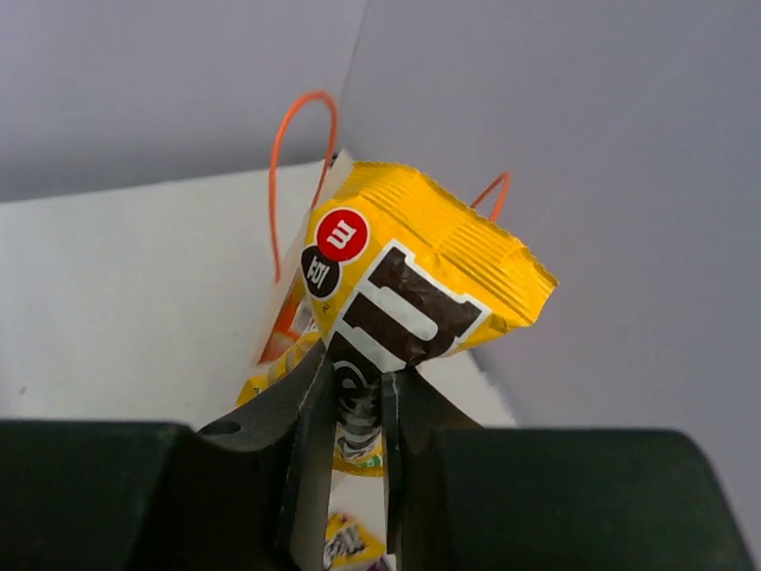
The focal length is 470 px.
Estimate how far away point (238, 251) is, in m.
0.610
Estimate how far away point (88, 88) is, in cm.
53.8
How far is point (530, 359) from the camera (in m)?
0.571
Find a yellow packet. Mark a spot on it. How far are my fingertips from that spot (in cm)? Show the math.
Where the fingertips would meet: at (361, 344), depth ≈ 14.9 cm
Yellow packet: at (413, 280), depth ≈ 10.3 cm
Ahead = object depth − fingertip depth = 10.3 − 14.9 = -4.6 cm
Right of the fingertips ≈ 1.3 cm
Down from the fingertips ≈ -1.9 cm
Total distance = √(ahead² + right² + down²) = √((-4.6)² + 1.3² + (-1.9)²) = 5.1 cm
